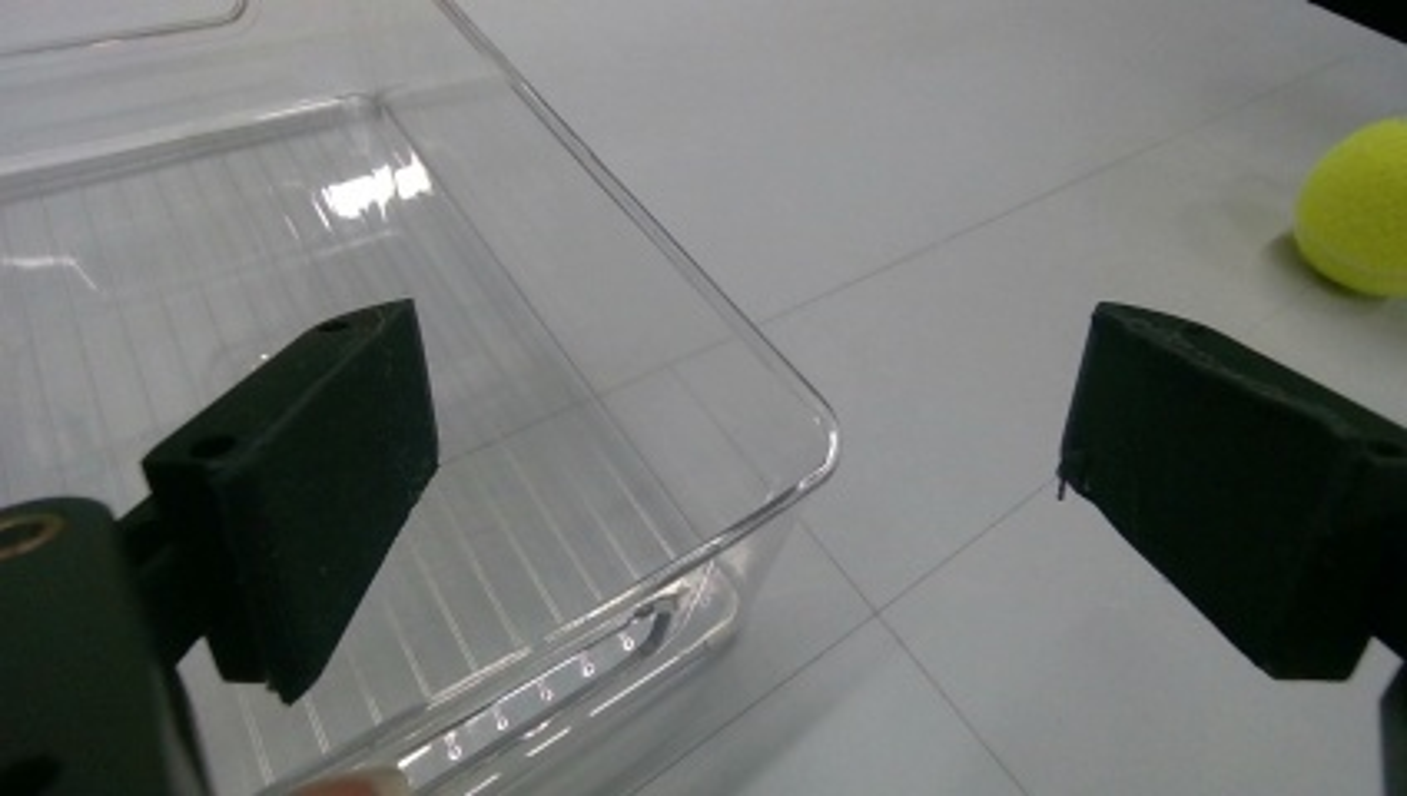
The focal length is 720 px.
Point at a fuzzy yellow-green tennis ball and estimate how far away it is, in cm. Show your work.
Position in the image: (1352, 213)
Edges: (1350, 137), (1350, 286)
Size in the image = 286 - 137 = 149 px
Real size ≈ 5.5 cm
Depth = focal length × real size / size in the image = 720 × 5.5 / 149 = 26.6 cm
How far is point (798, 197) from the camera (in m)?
0.277
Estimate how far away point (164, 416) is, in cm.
18.3
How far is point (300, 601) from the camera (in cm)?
6.8
